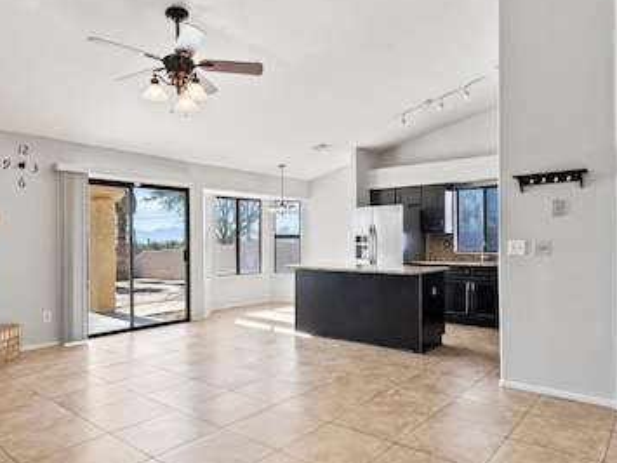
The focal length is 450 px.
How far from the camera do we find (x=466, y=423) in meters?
3.08

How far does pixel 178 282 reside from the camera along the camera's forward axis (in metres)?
8.03

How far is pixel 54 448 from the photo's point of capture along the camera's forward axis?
2834 mm

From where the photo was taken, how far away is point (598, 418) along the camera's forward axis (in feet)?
10.3

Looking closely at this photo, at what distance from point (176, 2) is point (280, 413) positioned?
10.3 ft

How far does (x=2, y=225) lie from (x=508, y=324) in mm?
5528

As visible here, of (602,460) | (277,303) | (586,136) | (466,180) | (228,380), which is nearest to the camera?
(602,460)

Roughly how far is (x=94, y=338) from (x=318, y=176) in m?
5.29

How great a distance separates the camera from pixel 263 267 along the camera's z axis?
9.54 metres

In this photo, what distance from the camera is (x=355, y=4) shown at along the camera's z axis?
3737 mm

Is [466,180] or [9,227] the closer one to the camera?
[9,227]

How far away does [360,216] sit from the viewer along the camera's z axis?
776 cm

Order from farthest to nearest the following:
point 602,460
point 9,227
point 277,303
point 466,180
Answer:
point 277,303 → point 466,180 → point 9,227 → point 602,460

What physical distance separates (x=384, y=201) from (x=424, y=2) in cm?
436

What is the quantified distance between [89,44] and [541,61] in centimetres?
377

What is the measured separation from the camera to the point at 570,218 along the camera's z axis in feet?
11.6

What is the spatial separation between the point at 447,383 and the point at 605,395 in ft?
3.92

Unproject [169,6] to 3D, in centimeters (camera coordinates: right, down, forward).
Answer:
(-103, -168, 338)

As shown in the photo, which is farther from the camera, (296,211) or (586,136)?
(296,211)

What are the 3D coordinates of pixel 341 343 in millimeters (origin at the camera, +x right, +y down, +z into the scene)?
(422, 1400, 5562)

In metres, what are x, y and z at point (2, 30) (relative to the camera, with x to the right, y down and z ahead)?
(-2.33, -1.53, 3.48)

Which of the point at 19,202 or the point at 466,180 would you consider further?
the point at 466,180

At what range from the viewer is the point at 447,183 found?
7154 millimetres
